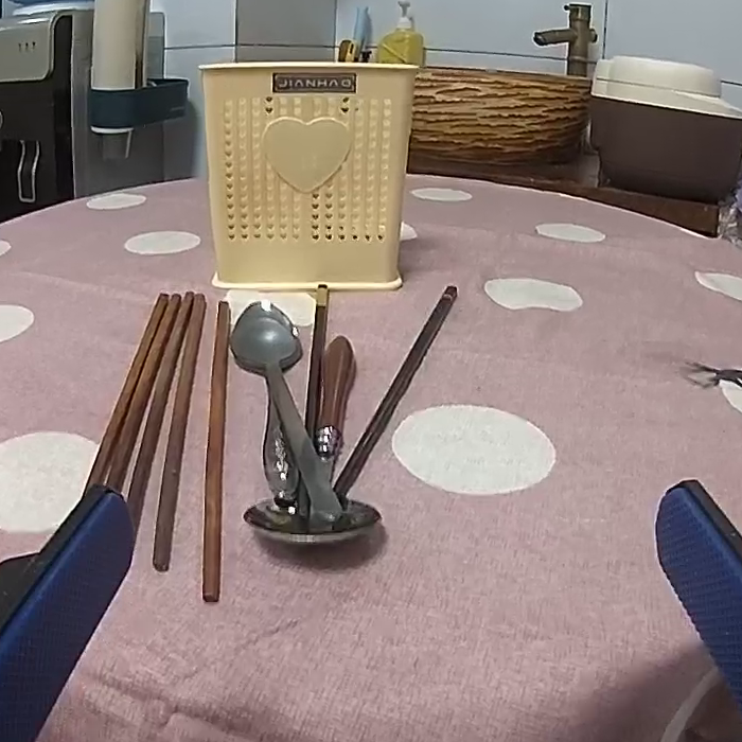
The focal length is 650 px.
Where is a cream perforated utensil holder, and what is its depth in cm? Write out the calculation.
Position in the image: (310, 176)
Edges: (208, 177), (405, 177)
Size in the image = 405 - 208 = 197 px
True size: about 13.1 cm
Distance = focal length * true size / size in the image = 650 * 13.1 / 197 = 43.2 cm
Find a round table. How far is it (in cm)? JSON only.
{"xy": [604, 361], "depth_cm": 36.0}
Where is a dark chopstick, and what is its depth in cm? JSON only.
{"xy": [425, 339], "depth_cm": 37.1}
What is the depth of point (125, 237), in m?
0.561
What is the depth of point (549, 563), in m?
0.208
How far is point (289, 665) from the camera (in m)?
0.165
